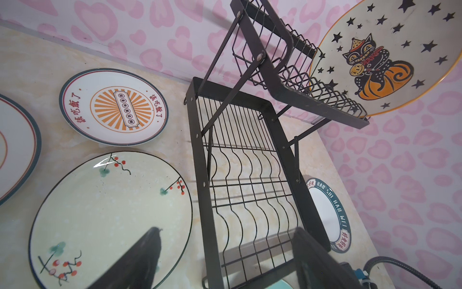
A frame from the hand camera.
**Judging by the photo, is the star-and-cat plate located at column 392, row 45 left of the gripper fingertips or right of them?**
right

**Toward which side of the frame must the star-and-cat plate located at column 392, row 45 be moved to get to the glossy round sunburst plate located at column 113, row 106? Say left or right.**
left

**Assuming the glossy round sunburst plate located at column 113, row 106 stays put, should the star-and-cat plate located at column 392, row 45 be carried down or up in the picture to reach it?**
down

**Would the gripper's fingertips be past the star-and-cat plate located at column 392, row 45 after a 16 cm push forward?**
no

